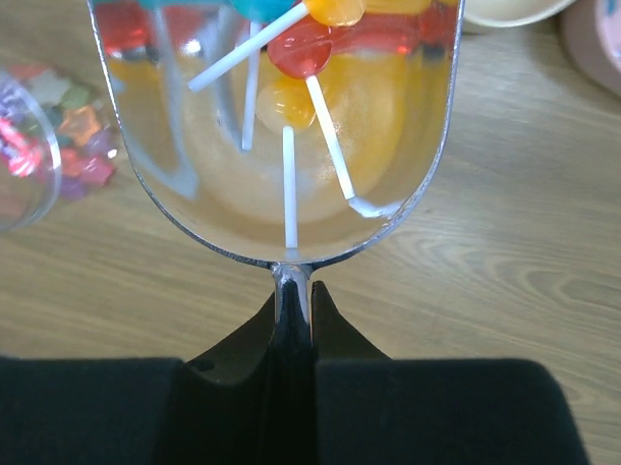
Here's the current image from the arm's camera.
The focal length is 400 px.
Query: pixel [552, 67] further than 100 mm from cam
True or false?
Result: True
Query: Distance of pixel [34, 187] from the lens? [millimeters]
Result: 263 mm
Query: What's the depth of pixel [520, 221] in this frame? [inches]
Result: 9.1 in
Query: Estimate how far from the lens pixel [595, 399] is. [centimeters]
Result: 26.8 cm
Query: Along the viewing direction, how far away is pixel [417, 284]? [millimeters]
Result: 254 mm
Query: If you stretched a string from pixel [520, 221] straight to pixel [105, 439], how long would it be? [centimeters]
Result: 24.6 cm
